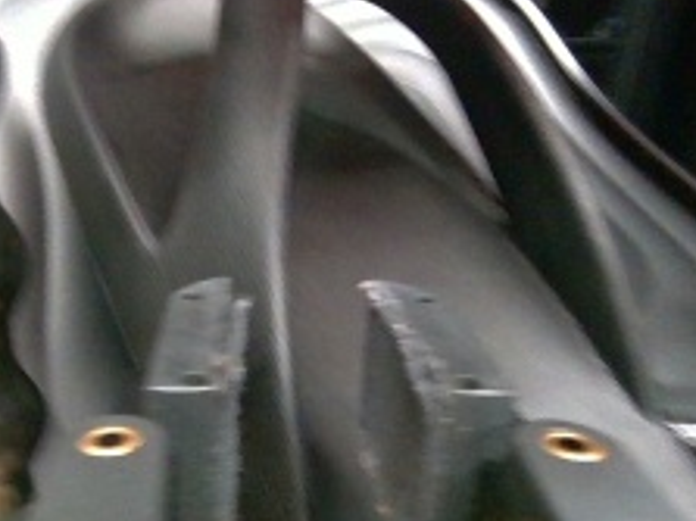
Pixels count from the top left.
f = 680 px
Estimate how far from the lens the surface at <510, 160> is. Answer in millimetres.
around 262 millimetres

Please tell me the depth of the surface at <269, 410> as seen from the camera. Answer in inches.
around 4.0 inches

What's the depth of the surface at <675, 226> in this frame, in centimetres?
around 27.5 centimetres

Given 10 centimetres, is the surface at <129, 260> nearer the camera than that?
no

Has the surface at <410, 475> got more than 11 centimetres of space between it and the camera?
no

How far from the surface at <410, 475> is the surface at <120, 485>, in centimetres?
around 3.7 centimetres

